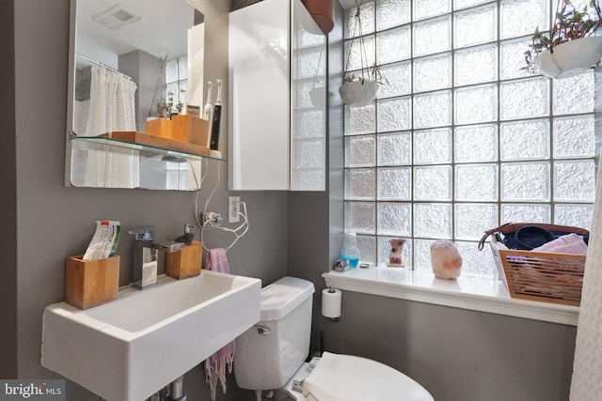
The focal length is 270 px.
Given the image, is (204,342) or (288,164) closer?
(204,342)

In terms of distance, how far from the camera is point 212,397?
1.10m

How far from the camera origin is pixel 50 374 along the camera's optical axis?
0.69 meters

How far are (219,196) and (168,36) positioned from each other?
2.01ft

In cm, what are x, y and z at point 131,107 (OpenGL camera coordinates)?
(-53, 29, -85)

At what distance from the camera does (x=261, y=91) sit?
1121 millimetres

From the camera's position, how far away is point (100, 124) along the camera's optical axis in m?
0.77

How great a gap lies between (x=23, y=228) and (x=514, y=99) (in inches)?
74.7

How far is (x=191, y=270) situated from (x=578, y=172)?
5.48 feet

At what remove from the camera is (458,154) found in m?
1.42

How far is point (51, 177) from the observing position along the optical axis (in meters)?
0.69

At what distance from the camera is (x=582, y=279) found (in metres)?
0.98

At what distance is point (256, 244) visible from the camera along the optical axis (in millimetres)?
1356

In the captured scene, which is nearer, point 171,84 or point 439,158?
point 171,84

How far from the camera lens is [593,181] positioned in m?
1.17

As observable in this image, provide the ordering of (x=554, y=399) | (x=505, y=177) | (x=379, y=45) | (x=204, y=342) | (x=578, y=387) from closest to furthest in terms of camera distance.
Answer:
1. (x=204, y=342)
2. (x=578, y=387)
3. (x=554, y=399)
4. (x=505, y=177)
5. (x=379, y=45)

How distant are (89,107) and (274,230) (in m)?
0.95

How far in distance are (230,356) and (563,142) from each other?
171cm

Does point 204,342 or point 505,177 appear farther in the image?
point 505,177

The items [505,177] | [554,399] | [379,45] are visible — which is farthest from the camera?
[379,45]

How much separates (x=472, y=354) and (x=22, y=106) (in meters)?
1.73

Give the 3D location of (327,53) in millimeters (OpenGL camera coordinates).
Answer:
(145, 801, -1479)

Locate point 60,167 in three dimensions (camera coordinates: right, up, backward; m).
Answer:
(-0.62, 0.09, -0.71)
